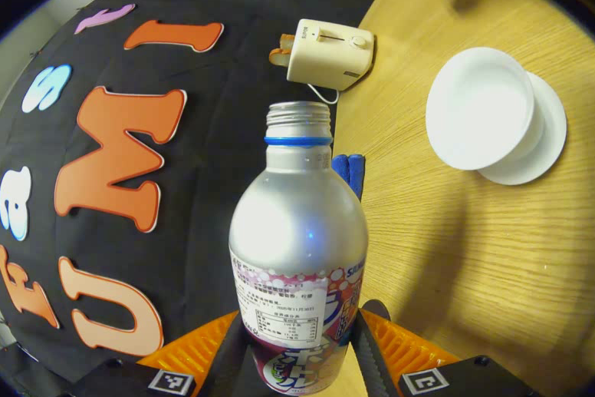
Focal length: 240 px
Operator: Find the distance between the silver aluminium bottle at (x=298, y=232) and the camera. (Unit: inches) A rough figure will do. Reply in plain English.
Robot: In camera coordinates, the silver aluminium bottle at (x=298, y=232) has a depth of 3 inches.
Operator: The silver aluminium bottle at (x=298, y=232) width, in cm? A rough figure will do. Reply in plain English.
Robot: A gripper closing on the silver aluminium bottle at (x=298, y=232) needs an opening of about 5 centimeters.
